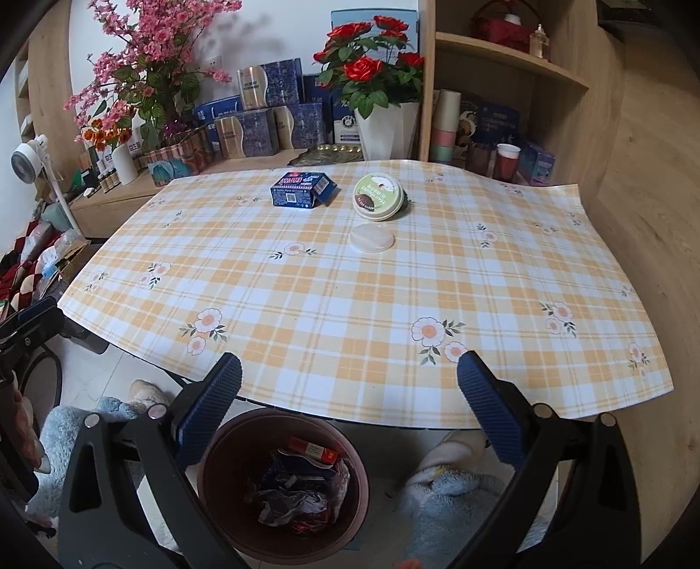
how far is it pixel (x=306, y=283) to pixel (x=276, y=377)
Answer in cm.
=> approx 13.5 cm
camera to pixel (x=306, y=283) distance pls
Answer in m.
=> It's 0.349 m away.
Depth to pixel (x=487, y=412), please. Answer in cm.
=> That's 7.9 cm.
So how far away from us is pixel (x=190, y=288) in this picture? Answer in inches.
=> Around 13.7 in.
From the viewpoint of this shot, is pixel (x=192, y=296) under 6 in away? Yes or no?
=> No
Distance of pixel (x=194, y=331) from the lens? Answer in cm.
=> 29.5 cm, roughly.
